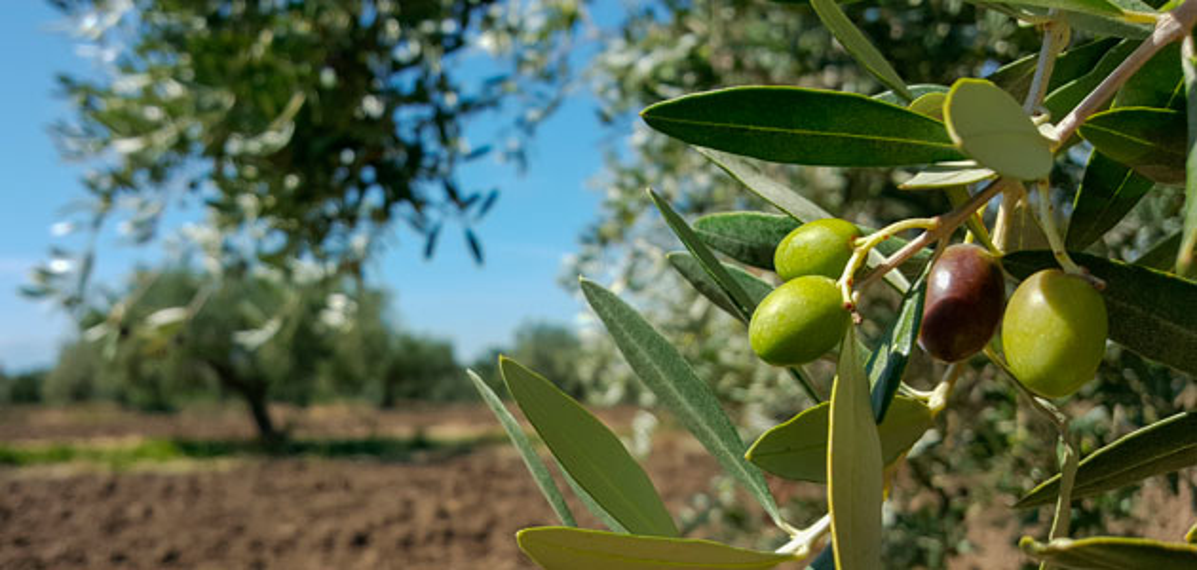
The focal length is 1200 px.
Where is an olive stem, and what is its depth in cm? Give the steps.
Position in the image: (935, 228)
Edge pixels: (859, 285), (1007, 183)
Apparent span = √((1007 − 859)² + (285 − 183)²) = 180 px
Actual span ≈ 3.2 cm
Depth = focal length × actual span ÷ apparent span = 1200 × 3.2 ÷ 180 = 21.3 cm
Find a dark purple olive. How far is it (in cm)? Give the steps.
Position in the image: (962, 303)
Edge pixels: (947, 360), (977, 246)
Apparent span = √((977 − 947)² + (360 − 246)²) = 118 px
Actual span ≈ 2.0 cm
Depth = focal length × actual span ÷ apparent span = 1200 × 2.0 ÷ 118 = 20.3 cm
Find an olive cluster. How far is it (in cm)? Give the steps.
Position in the image: (950, 310)
Edge pixels: (768, 295), (1106, 333)
Apparent span = √((1106 − 768)² + (333 − 295)²) = 340 px
Actual span ≈ 5.8 cm
Depth = focal length × actual span ÷ apparent span = 1200 × 5.8 ÷ 340 = 20.5 cm
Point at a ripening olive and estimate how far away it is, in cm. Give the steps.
Position in the image: (1055, 333)
Edge pixels: (1049, 396), (1059, 270)
Apparent span = √((1059 − 1049)² + (396 − 270)²) = 126 px
Actual span ≈ 2.1 cm
Depth = focal length × actual span ÷ apparent span = 1200 × 2.1 ÷ 126 = 20.0 cm
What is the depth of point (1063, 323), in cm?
19.7
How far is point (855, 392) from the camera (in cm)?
19.3
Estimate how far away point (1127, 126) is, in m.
0.215
